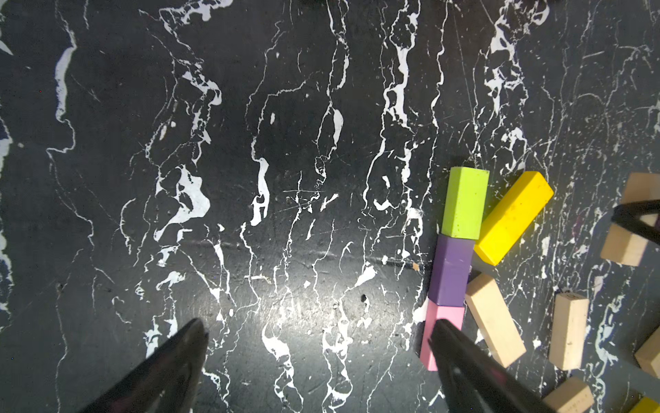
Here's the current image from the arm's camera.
How far are you from the lime green block seen at (468, 179)? Measure from the fingertips.
Options: 3.4 inches | 7.3 inches
Answer: 7.3 inches
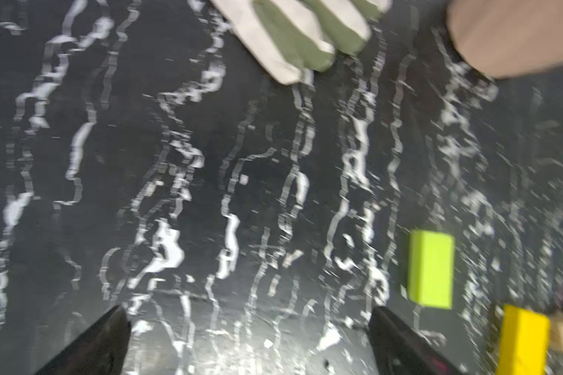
How far are you from the lime green block seen at (432, 246)? Measure from the fingertips.
Options: 11.4 inches | 16.2 inches | 8.1 inches | 5.7 inches
Answer: 8.1 inches
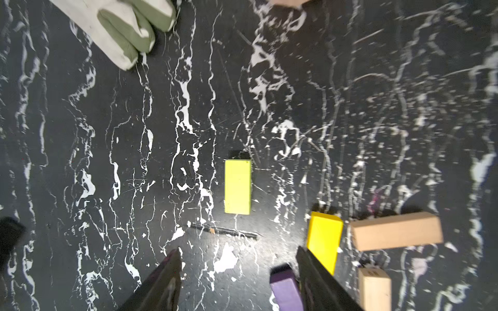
How far are you from the purple block seen at (282, 280)? Measure from the fingertips.
Options: 2.2 inches | 3.6 inches | 5.7 inches
Answer: 5.7 inches
